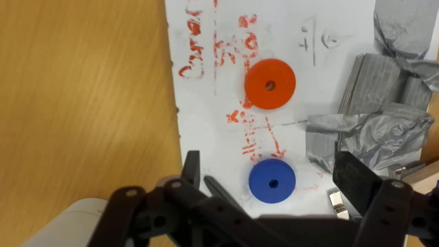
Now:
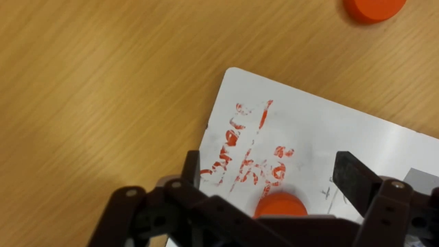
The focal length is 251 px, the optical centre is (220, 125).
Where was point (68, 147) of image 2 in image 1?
[63, 95]
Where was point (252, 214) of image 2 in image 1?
[244, 93]
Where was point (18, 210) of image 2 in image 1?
[51, 166]
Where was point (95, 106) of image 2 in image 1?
[67, 48]
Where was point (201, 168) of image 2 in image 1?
[180, 66]
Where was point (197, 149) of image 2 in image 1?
[168, 50]
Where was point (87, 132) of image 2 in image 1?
[72, 74]
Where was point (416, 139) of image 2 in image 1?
out of view
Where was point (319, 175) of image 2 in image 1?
[290, 30]
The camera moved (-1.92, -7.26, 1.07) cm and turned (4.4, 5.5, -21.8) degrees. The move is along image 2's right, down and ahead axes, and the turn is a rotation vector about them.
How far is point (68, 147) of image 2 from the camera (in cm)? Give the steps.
Match in image 1: (63, 95)
Lens distortion: small
Without the rotation = (63, 95) rotated by (-4.4, -5.5, 21.8) degrees = (51, 49)
Disparity in y = 49 − 147 = -98 px
Pixels from centre = 49 − 125 = -76 px
Depth = (focal length × move down − pixels from centre × move ahead) / disparity = (251 × (-7.26) − (-76) × 1.07) / (-98) = (-1822.26 − (-81.32)) / (-98) = -1740.94 / (-98) = 17.8 cm
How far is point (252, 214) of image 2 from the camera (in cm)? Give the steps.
Match in image 1: (244, 93)
Lens distortion: small
Without the rotation = (244, 93) rotated by (-4.4, -5.5, 21.8) degrees = (227, 119)
Disparity in y = 119 − 214 = -95 px
Pixels from centre = 119 − 125 = -6 px
Depth = (focal length × move down − pixels from centre × move ahead) / disparity = (251 × (-7.26) − (-6) × 1.07) / (-95) = (-1822.26 − (-6.42)) / (-95) = -1815.84 / (-95) = 19.1 cm
